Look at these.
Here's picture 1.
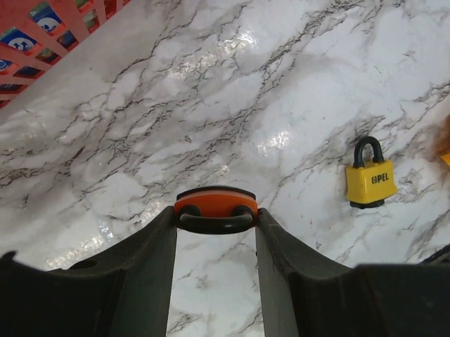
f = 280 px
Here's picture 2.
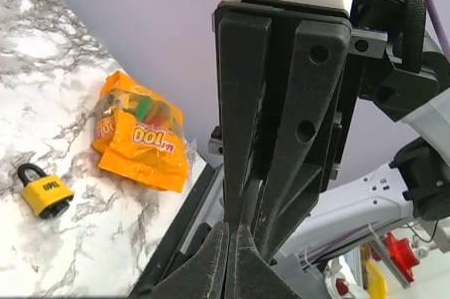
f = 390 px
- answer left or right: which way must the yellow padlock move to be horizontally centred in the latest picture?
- Right.
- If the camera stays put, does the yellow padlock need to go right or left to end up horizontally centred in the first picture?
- Left.
